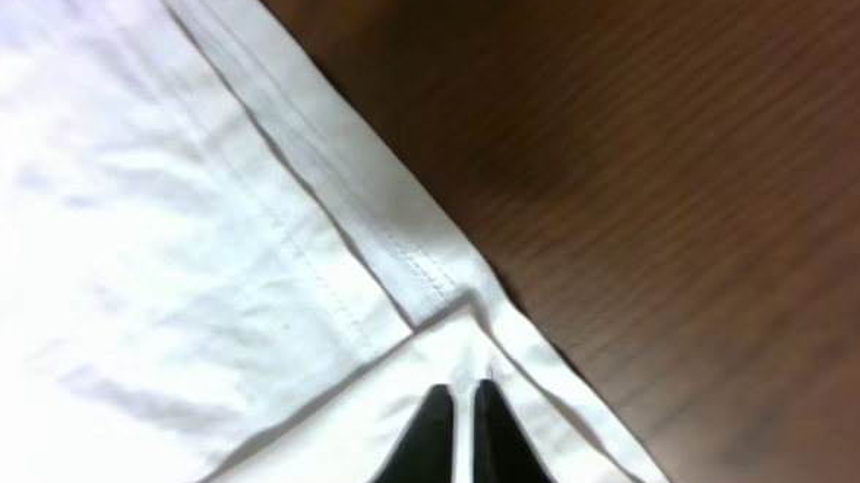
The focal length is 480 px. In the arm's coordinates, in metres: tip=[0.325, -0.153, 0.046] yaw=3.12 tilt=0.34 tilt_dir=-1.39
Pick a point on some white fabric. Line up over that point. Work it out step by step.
White fabric: pixel (249, 284)
Going straight down, the gripper lands at: (476, 338)
Error right in the picture ≈ -0.074 m
Error up in the picture ≈ 0.015 m
Picture right, in the arm's axes = (cos(yaw), sin(yaw)) = (cos(3.12), sin(3.12)) = (-1.000, 0.022)
Picture up, in the arm's axes = (-sin(yaw), cos(yaw)) = (-0.022, -1.000)
Move = error right * picture right + error up * picture up = -0.074 * (-1.000, 0.022) + 0.015 * (-0.022, -1.000) = (0.074, -0.017) m
New position = tip + move = (0.325, -0.153) + (0.074, -0.017) = (0.399, -0.170) m
Distance to move = sqrt(0.074^2 + (-0.017)^2) = 0.076 m
Already lined up (within 0.02 m)? 0.076 >= 0.02, so no
